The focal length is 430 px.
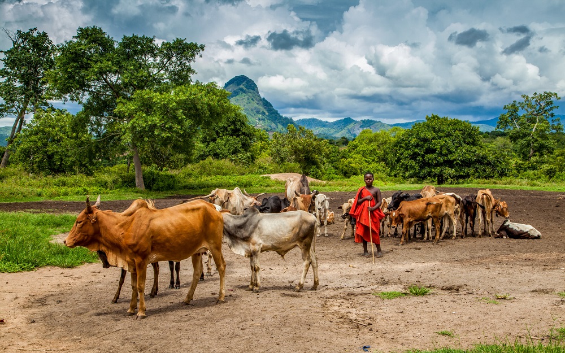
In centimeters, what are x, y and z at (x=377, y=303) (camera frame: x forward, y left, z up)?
(710, -157, -211)

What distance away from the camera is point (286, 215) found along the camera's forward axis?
8.53m

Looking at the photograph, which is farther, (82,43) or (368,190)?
(82,43)

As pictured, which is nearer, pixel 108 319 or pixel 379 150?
pixel 108 319

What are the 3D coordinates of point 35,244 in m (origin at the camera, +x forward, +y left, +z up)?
(11.11, 6.43, -1.76)

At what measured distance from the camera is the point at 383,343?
5.36 metres

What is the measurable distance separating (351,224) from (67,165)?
1102 inches

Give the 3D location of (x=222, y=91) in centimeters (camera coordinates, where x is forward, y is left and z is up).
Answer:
(3059, 431, 611)

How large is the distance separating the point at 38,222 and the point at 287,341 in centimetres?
1229

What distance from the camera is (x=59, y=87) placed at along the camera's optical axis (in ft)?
90.4

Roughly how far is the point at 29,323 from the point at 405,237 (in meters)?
11.0

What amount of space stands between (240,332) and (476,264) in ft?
21.6

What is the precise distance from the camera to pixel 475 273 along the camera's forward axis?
29.5 feet

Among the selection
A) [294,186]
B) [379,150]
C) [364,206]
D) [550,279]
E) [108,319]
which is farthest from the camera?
[379,150]

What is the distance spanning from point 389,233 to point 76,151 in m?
22.9

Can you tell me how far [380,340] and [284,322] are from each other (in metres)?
1.38

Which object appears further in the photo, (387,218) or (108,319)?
(387,218)

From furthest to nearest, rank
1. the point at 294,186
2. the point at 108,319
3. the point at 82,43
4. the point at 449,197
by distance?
the point at 82,43 → the point at 294,186 → the point at 449,197 → the point at 108,319

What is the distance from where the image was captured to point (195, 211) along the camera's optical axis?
7.41m

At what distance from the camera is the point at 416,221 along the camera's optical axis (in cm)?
1323

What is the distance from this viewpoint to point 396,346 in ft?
17.1

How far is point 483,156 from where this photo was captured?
3841 cm

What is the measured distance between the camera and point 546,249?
37.9ft
